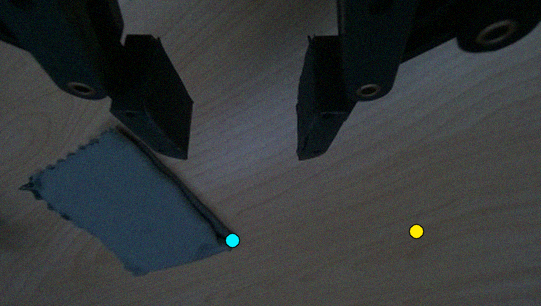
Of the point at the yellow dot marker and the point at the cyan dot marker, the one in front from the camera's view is the point at the yellow dot marker.
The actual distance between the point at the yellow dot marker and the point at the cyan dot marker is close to 135 millimeters.
